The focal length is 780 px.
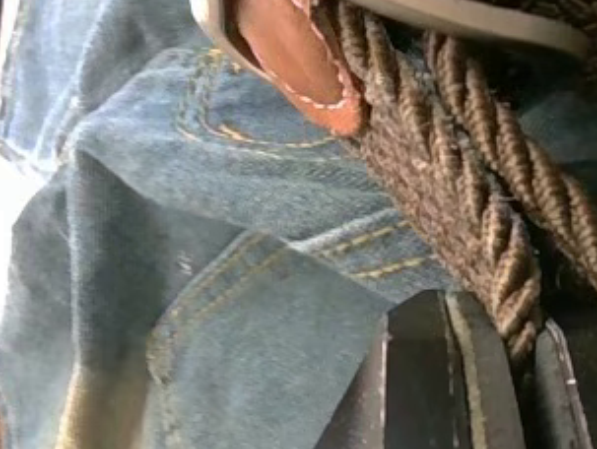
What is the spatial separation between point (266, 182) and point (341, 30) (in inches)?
2.94

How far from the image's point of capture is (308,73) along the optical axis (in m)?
0.097

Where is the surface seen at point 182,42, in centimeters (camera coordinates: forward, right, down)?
(21.4, -2.9, -4.7)

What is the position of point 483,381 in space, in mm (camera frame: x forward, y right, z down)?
(68, 17, 14)

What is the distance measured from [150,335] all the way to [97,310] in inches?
0.72

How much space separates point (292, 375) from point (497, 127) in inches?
4.53

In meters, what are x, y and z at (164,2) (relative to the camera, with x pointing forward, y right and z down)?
(0.221, -0.035, -0.058)

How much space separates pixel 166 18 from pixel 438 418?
0.179m

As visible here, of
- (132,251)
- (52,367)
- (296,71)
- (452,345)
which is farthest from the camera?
(52,367)

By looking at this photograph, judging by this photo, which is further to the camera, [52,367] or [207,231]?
[52,367]

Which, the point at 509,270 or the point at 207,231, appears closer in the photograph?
the point at 509,270

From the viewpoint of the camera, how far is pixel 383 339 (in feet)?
0.231

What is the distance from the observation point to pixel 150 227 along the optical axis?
0.720 feet

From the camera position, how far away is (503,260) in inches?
2.93

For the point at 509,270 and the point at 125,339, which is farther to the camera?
the point at 125,339

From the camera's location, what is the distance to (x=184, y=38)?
0.700 ft

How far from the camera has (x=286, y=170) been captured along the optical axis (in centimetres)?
15.8

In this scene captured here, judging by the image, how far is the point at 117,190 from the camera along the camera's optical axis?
21.6cm

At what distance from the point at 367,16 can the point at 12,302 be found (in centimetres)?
28.5

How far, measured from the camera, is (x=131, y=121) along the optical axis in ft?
0.653

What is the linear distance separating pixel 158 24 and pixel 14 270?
0.142 m

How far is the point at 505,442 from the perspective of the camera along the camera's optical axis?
6.3cm

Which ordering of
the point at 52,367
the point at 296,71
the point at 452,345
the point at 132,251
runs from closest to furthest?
the point at 452,345 < the point at 296,71 < the point at 132,251 < the point at 52,367
